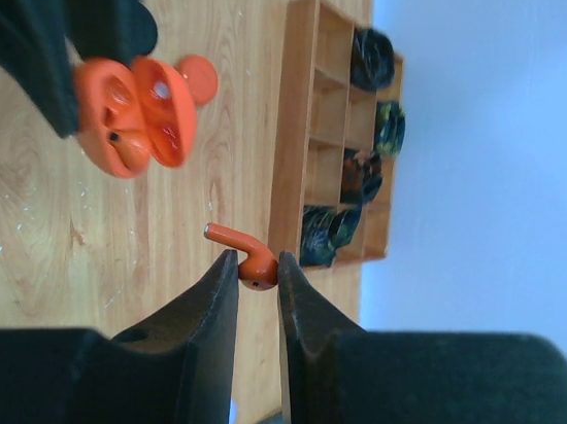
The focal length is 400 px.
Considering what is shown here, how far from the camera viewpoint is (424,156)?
2.220 ft

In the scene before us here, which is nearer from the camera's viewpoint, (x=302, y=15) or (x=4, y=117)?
(x=4, y=117)

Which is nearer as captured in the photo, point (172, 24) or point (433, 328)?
point (172, 24)

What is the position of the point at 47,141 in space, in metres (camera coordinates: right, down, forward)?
(-0.187, -0.056, 0.313)

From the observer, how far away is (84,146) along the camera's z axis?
0.549 feet

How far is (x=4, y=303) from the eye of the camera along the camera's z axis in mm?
300

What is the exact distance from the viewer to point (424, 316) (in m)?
0.70

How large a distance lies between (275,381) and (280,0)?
0.52 m

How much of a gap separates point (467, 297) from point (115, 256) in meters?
0.54

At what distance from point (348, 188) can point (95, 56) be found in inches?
16.97

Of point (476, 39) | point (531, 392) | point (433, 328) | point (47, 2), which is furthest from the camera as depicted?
point (433, 328)

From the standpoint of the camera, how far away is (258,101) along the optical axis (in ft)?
1.61

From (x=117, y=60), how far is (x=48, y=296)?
9.71 inches

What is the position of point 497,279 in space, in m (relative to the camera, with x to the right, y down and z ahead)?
(0.329, 0.104, 0.620)

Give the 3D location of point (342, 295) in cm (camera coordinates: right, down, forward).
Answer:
(10.3, 14.5, 69.9)

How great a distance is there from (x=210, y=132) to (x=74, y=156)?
150mm

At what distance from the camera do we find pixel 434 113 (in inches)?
25.97

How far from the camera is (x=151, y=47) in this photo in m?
0.36

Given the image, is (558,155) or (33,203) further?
(558,155)

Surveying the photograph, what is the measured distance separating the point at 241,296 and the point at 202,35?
1.007ft

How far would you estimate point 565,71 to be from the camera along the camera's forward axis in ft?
1.78

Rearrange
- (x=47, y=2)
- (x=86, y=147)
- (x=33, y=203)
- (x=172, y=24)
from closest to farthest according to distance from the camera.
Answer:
(x=47, y=2), (x=86, y=147), (x=33, y=203), (x=172, y=24)

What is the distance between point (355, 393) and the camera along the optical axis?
0.102ft
